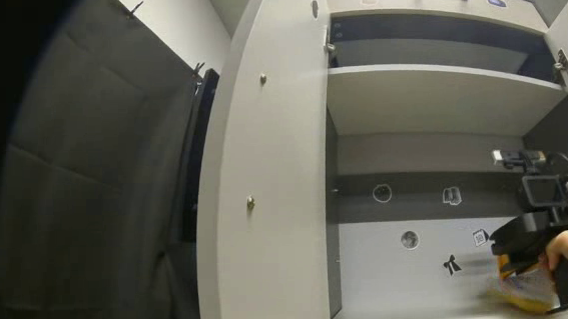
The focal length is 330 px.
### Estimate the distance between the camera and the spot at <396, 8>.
21.8 inches.

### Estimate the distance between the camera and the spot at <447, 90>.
20.5 inches.

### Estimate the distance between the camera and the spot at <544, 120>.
20.3 inches.

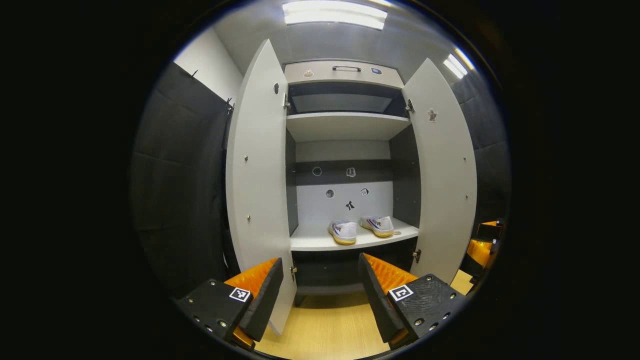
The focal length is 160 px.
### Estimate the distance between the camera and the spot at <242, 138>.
9.6 inches.

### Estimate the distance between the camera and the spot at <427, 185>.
17.4 inches.

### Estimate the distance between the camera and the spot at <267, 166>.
14.4 inches.

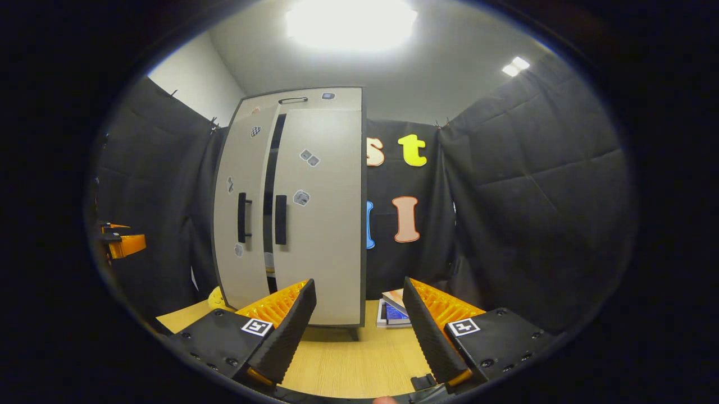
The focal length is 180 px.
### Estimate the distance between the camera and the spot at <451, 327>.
2.4 inches.

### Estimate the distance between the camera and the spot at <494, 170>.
27.1 inches.

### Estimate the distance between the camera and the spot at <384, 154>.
45.4 inches.

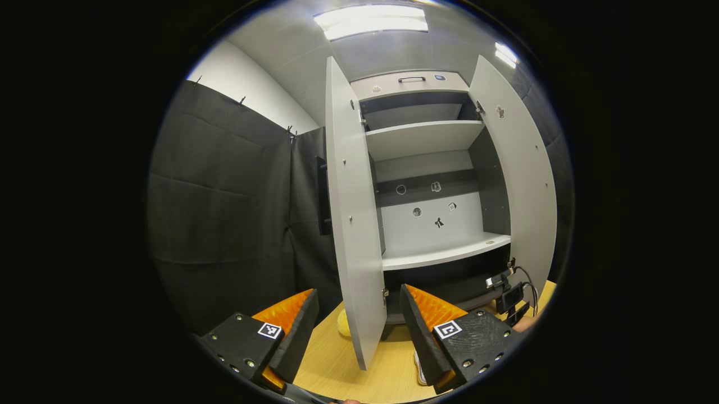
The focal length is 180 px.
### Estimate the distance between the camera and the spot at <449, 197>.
25.9 inches.

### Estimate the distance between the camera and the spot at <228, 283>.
26.9 inches.

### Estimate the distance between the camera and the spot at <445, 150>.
25.9 inches.

